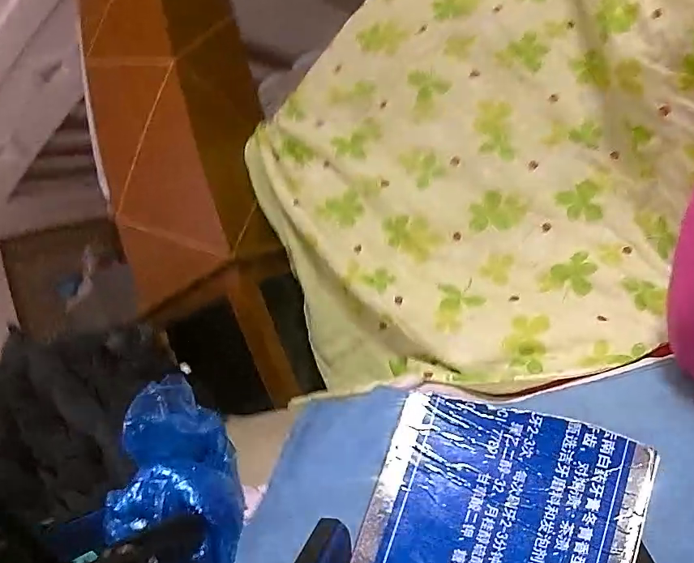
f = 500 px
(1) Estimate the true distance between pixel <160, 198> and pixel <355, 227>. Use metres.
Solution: 0.55 m
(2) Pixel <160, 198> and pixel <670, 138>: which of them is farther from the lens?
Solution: pixel <160, 198>
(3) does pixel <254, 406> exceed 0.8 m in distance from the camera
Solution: yes
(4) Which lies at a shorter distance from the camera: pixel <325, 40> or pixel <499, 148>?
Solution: pixel <499, 148>
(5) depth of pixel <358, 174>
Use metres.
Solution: 1.21 m
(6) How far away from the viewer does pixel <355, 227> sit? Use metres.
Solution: 1.20 m
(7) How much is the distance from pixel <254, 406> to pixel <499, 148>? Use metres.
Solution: 0.85 m
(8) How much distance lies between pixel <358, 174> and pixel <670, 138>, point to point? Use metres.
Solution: 0.72 m
